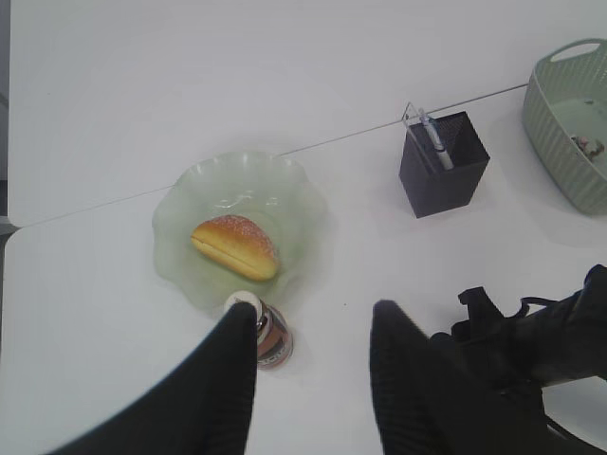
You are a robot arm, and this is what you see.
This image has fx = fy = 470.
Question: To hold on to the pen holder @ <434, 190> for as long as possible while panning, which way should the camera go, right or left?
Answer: right

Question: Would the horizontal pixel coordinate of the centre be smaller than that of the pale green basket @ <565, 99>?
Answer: yes

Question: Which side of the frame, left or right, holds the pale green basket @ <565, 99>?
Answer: right

